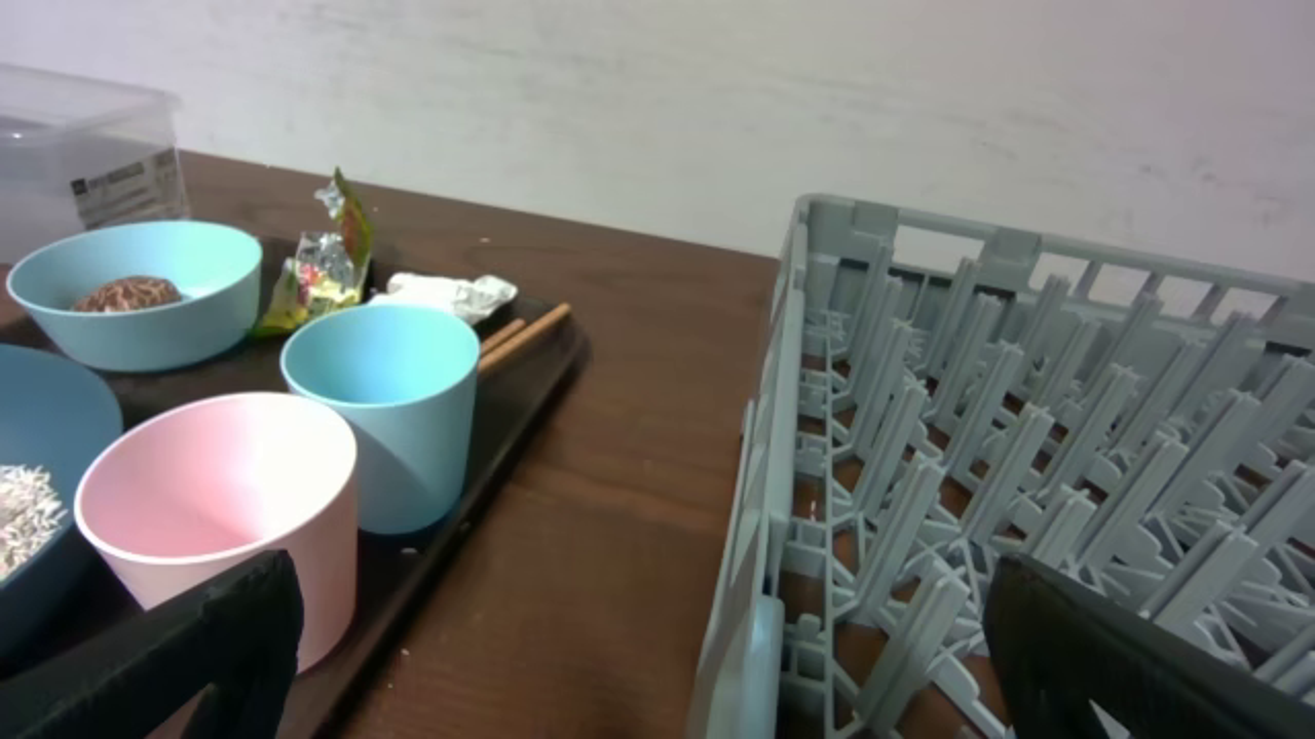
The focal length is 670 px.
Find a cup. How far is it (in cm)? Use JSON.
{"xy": [381, 360], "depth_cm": 30.8}
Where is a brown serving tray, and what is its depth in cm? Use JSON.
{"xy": [403, 561], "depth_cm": 28.6}
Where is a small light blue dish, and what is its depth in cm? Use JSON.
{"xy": [202, 255], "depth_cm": 42.5}
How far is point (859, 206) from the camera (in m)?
0.456
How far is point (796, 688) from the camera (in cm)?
24.5
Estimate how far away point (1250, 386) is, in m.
0.408
